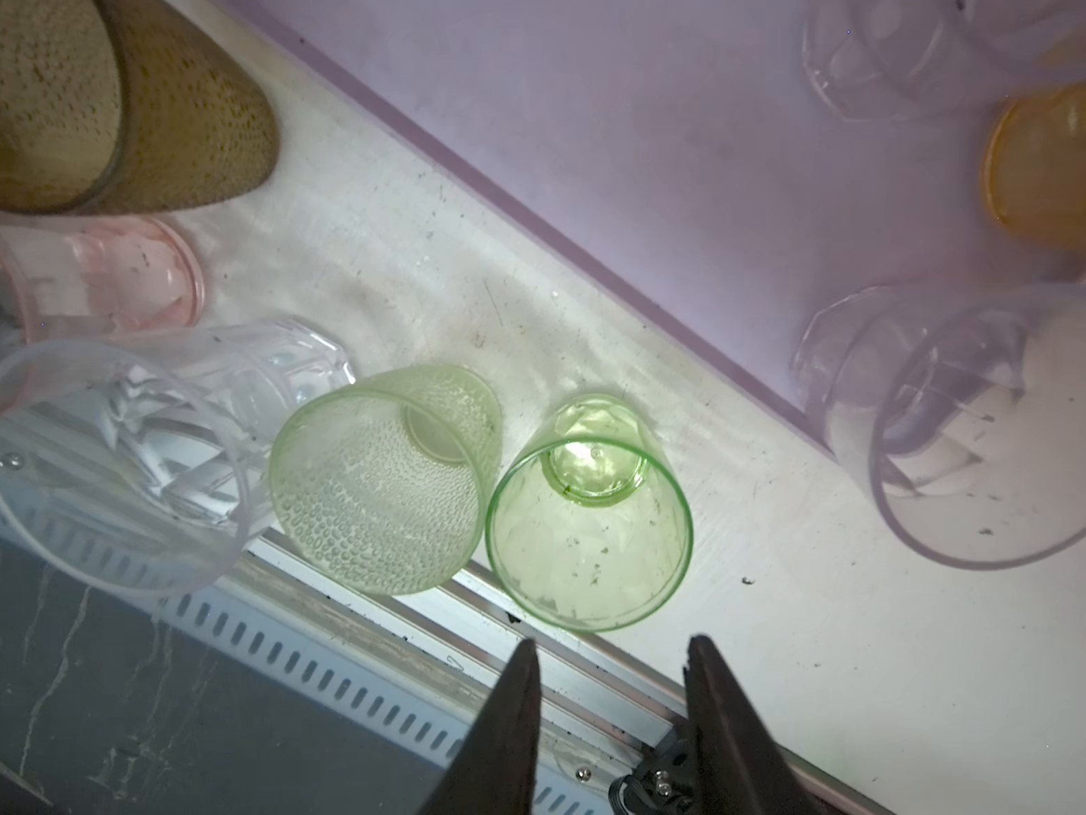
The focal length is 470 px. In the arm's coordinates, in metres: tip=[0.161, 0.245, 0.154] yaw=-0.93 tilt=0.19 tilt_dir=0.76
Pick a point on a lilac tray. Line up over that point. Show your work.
Lilac tray: at (626, 113)
Spot straight below the gripper: (607, 424)
Offset right in the picture ≈ 0.008 m
Offset up in the picture ≈ 0.128 m
Picture right, in the arm's axes = (cos(yaw), sin(yaw)) = (cos(-0.93), sin(-0.93)) = (0.598, -0.802)
Picture up, in the arm's axes = (-sin(yaw), cos(yaw)) = (0.802, 0.598)
Move = offset right * picture right + offset up * picture up = 0.008 * (0.598, -0.802) + 0.128 * (0.802, 0.598) = (0.107, 0.070) m
Target = tip + move = (0.161, 0.245) + (0.107, 0.070) = (0.268, 0.315) m
Length of the move = sqrt(0.107^2 + 0.070^2) = 0.128 m
Lined up to begin with (within 0.02 m)? 0.128 >= 0.02, so no
